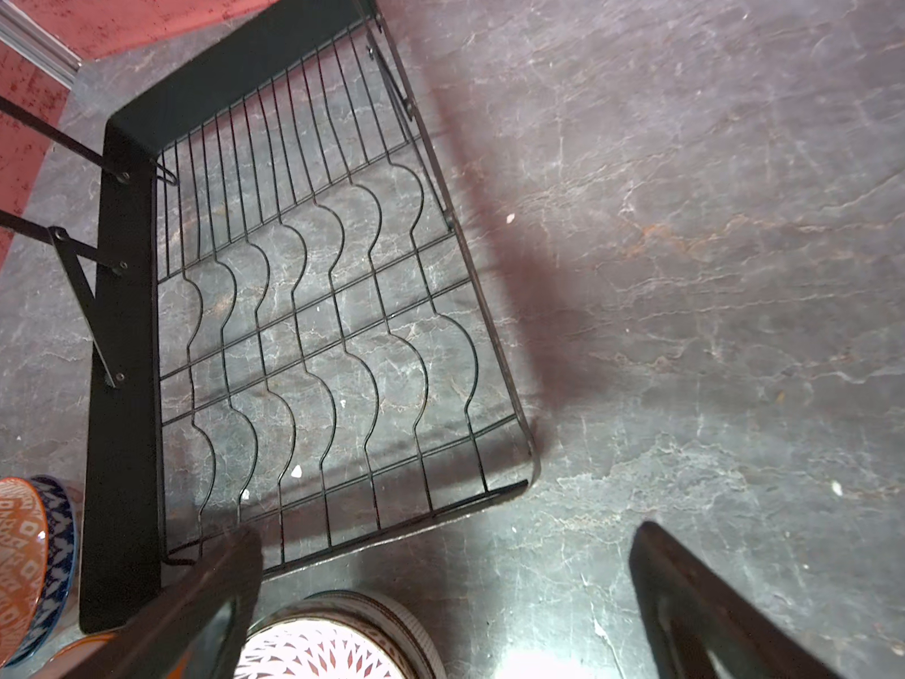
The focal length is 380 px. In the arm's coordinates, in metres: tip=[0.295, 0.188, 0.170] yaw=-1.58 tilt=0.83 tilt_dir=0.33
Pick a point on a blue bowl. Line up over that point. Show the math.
Blue bowl: at (50, 489)
Where the gripper would land: (526, 493)
Offset right in the image ≈ -0.329 m
Offset up in the image ≈ 0.001 m
Image right, in the arm's axes = (cos(yaw), sin(yaw)) = (cos(-1.58), sin(-1.58)) = (-0.009, -1.000)
Image up, in the arm's axes = (-sin(yaw), cos(yaw)) = (1.000, -0.009)
Move = offset right × image right + offset up × image up = -0.329 × (-0.009, -1.000) + 0.001 × (1.000, -0.009) = (0.004, 0.329) m
Goal = tip + move = (0.295, 0.188) + (0.004, 0.329) = (0.299, 0.517) m
Length of the move = √(0.004² + 0.329²) = 0.329 m
Lined up already (within 0.02 m)? 0.329 ≥ 0.02, so no
